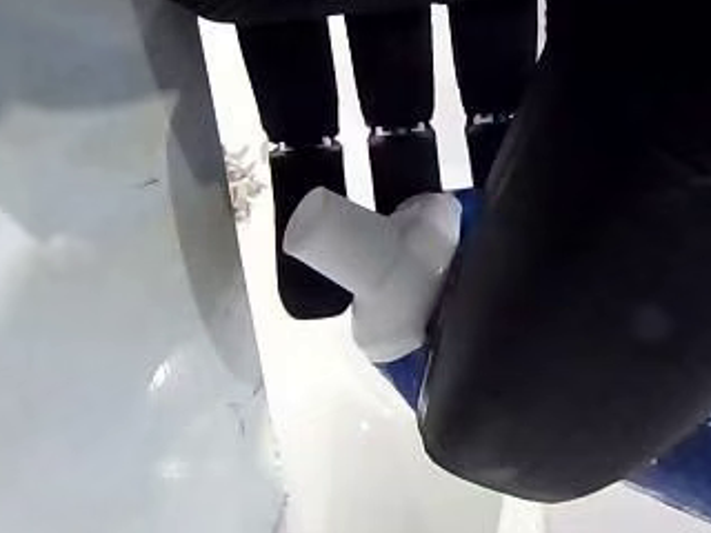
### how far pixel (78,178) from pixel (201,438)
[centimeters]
4.9 cm

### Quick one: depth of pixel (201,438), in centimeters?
It's 12.1 cm away.

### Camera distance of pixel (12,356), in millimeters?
90 mm, roughly.

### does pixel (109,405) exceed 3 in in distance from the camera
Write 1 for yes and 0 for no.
1

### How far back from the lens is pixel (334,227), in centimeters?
It's roughly 10.5 cm from the lens.

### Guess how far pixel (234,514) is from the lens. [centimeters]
Around 13.1 cm.

